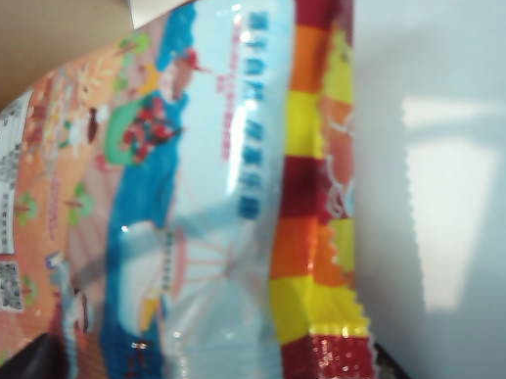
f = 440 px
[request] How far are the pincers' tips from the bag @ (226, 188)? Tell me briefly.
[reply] The straight-line distance between the gripper tips and the bag @ (226, 188) is 0.044 metres.
